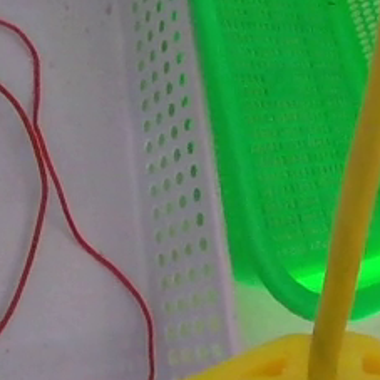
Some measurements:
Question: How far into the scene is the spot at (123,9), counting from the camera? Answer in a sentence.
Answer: It's roughly 475 millimeters from the lens.

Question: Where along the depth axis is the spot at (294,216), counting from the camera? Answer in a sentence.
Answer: That's 509 millimeters.

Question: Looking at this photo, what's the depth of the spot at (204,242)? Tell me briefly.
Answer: About 391 millimeters.

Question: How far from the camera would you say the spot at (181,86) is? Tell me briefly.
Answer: Depth: 410 millimeters.

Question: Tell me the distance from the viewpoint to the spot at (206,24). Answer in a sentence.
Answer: The spot at (206,24) sits about 394 millimeters away.

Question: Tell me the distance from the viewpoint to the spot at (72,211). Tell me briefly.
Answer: Approximately 425 millimeters.

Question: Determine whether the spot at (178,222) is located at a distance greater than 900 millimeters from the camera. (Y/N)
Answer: N.

